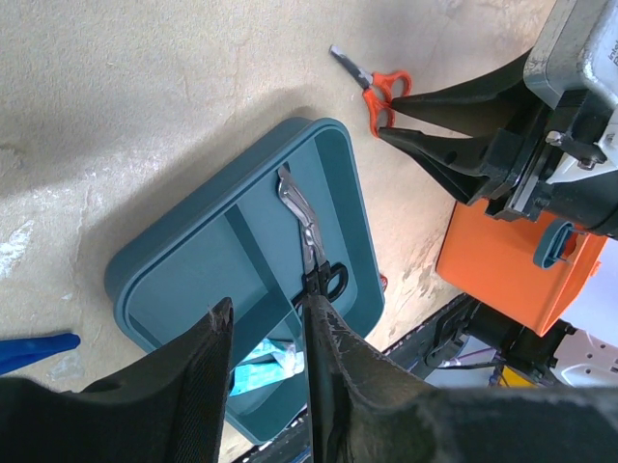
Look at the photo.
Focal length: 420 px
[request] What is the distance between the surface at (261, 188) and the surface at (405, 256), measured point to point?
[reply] approx. 0.222 m
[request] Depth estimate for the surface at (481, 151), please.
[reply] approx. 0.205 m
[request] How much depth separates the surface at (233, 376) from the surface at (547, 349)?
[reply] approx. 0.243 m
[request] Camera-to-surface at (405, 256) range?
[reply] approx. 0.420 m
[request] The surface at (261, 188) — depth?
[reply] approx. 0.242 m
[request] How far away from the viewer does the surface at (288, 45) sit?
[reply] approx. 0.217 m
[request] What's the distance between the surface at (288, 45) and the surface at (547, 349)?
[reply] approx. 0.511 m
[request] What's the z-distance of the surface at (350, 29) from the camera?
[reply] approx. 0.243 m
